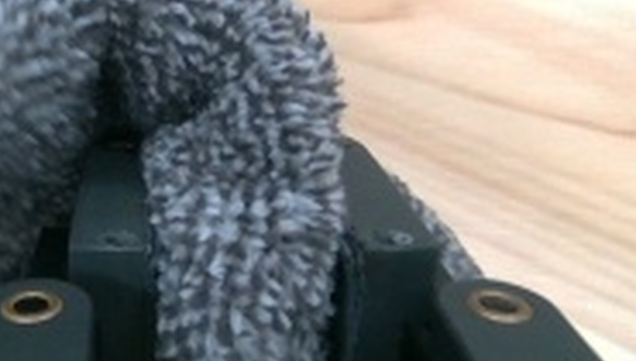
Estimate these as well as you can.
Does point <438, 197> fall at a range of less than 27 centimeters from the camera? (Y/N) Y
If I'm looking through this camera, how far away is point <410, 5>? 18.8 centimeters.
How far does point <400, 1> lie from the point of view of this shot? Depth: 18.8 centimeters.
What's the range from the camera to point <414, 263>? Looks like 8.2 centimeters.
